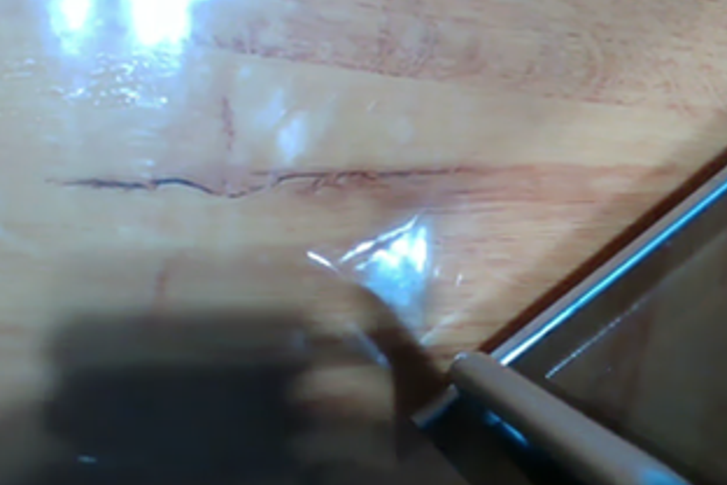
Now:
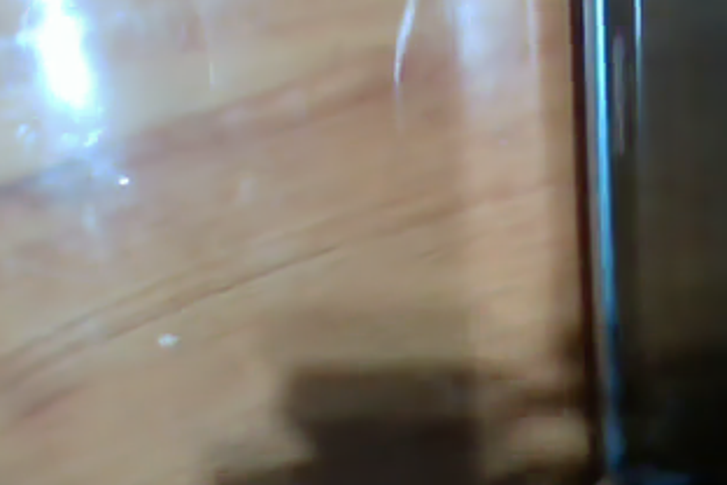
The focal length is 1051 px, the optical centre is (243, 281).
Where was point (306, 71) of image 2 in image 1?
[694, 165]
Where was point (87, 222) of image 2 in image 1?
[426, 238]
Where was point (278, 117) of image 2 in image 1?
[649, 201]
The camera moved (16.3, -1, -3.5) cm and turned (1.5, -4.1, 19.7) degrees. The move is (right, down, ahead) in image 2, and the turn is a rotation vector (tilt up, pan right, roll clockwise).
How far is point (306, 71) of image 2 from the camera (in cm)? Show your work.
Match in image 1: (694, 165)
Lens distortion: small
Corrected for the turn = (694, 165) rotated by (-1.5, 4.1, -19.7) degrees = (719, 27)
Shift in x = 719 - 306 = 413 px
Pixels from centre = 719 - 243 = 476 px
Depth = (focal length · move right - pixels from centre · move ahead) / shift = (1051 · 16.3 - 476 · (-3.5)) / 413 = (17131.3 - (-1666)) / 413 = 18797.3 / 413 = 45.5 cm
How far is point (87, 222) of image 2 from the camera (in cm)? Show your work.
Match in image 1: (426, 238)
Lens distortion: small
Corrected for the turn = (426, 238) rotated by (-1.5, 4.1, -19.7) degrees = (482, 192)
Shift in x = 482 - 87 = 395 px
Pixels from centre = 482 - 243 = 239 px
Depth = (focal length · move right - pixels from centre · move ahead) / shift = (1051 · 16.3 - 239 · (-3.5)) / 395 = (17131.3 - (-836.5)) / 395 = 17967.8 / 395 = 45.5 cm
